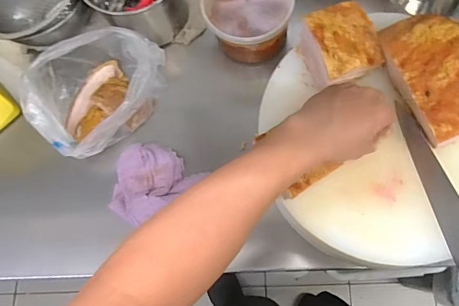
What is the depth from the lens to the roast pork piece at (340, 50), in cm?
51.4
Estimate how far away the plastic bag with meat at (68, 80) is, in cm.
58.8
